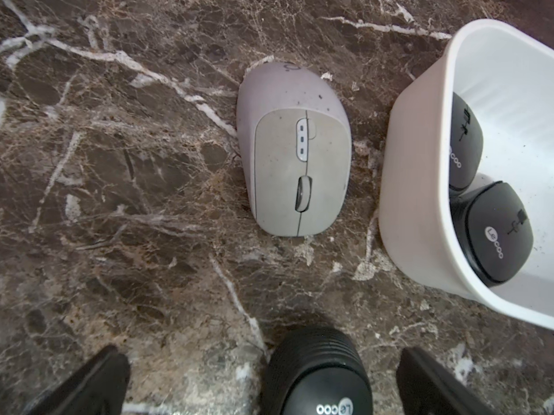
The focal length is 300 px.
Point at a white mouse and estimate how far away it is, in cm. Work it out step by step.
Location: (293, 132)
Edge pixels: (285, 63), (306, 235)
Apparent span = √((306 - 285)² + (235 - 63)²) = 173 px
Physical span ≈ 9.8 cm
Distance = focal length · physical span / apparent span = 300 · 9.8 / 173 = 17.0 cm
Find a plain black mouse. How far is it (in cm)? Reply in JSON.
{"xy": [491, 221], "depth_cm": 19.9}
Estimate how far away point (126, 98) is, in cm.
17.4
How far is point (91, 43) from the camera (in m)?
0.174
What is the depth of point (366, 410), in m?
0.153
